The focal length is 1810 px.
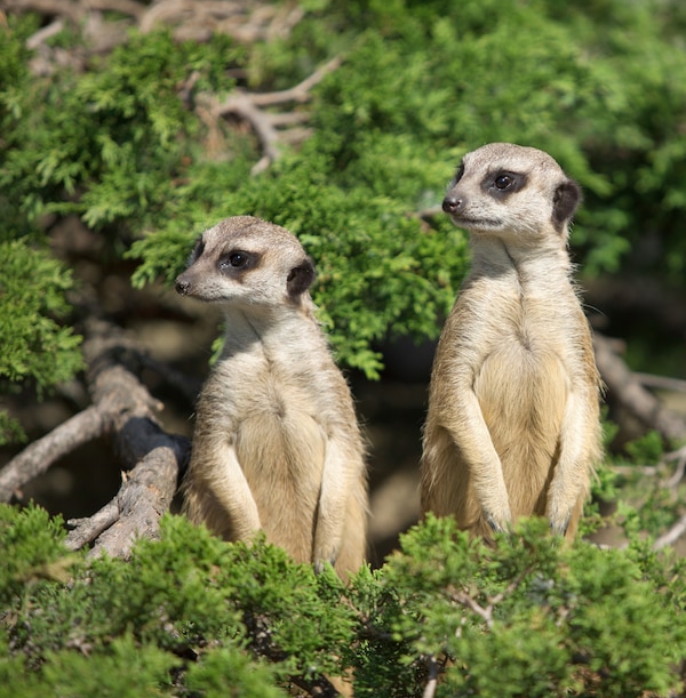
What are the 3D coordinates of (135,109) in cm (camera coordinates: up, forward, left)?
(135, 1011, 116)

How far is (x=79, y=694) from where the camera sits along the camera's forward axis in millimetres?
4564

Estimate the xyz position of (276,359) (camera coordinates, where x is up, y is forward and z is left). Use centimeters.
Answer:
(-5, 791, 29)

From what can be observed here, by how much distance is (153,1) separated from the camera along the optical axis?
13511mm

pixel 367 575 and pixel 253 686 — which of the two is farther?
pixel 367 575

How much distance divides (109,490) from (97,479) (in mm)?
225

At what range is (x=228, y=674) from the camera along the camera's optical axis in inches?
189

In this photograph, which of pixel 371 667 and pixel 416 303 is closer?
pixel 371 667

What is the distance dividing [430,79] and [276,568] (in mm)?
7066

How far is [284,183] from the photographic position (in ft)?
30.2

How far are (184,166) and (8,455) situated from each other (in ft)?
11.4

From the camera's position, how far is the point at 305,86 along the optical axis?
467 inches

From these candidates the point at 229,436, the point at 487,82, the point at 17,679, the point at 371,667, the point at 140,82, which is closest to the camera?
the point at 17,679

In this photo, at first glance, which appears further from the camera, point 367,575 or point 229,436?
point 229,436

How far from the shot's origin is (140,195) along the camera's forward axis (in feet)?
31.8

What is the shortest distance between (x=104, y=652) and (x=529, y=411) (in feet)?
10.4

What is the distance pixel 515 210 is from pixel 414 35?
5357 mm

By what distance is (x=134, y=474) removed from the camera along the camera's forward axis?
7.68 m

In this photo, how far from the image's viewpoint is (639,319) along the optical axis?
1691 centimetres

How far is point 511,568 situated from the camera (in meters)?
5.45

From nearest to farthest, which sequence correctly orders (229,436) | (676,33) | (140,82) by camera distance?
1. (229,436)
2. (140,82)
3. (676,33)

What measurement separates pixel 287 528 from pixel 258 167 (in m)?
3.15

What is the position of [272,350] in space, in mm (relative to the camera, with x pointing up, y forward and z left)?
(-5, 7934, 309)
